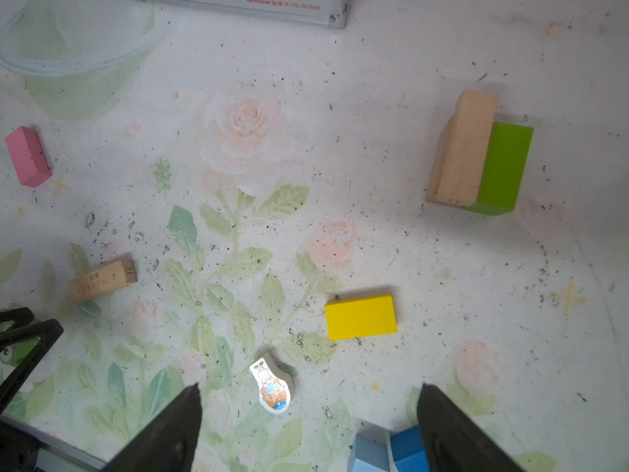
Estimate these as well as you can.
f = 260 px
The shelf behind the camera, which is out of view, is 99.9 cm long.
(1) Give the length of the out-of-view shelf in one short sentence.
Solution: The shelf is 99.9 cm long.
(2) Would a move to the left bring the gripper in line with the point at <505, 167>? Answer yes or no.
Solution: No.
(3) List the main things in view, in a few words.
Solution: Colored and plain blocks, small white object, floral surface, gripper fingers
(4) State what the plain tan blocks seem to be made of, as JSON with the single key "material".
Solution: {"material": "wood"}
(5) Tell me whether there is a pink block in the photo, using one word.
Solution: Yes
